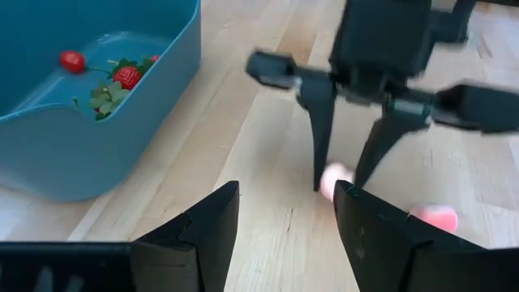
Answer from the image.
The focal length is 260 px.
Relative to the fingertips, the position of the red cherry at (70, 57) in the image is higher.
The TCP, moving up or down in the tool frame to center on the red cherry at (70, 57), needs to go 51 mm up.
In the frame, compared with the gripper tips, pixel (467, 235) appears lower.
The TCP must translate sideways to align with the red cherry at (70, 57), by 238 mm left.
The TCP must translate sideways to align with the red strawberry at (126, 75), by 156 mm left.
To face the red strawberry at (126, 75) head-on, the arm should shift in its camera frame up.
